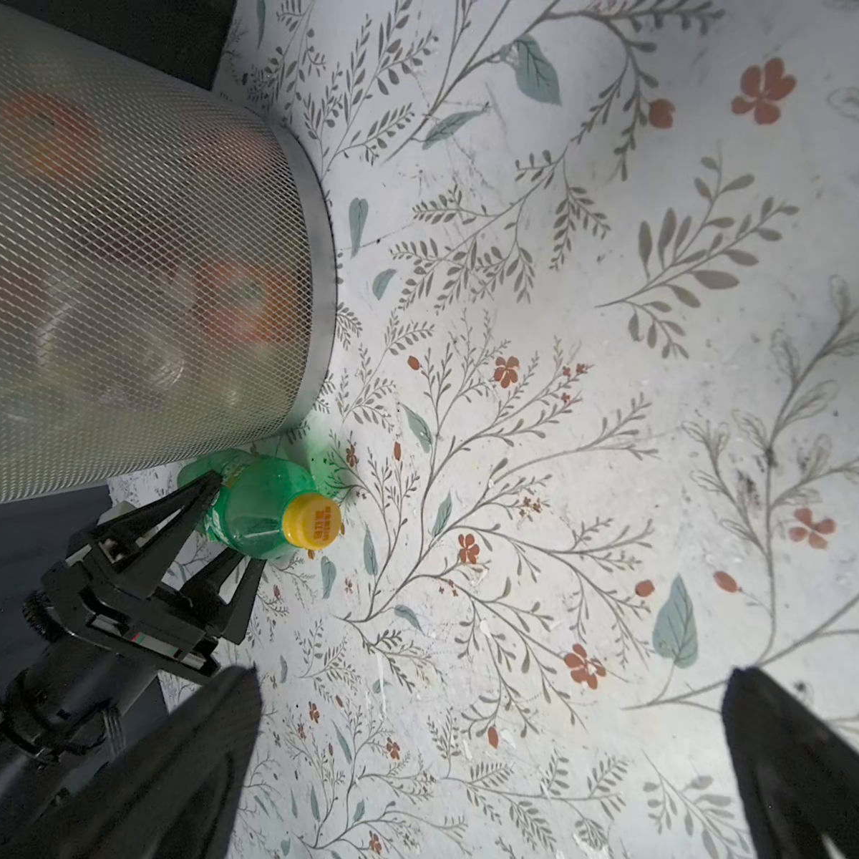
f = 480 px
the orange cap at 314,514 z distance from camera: 10.8 inches
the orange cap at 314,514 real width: 1.3 inches
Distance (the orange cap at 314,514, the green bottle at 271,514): 1.4 inches
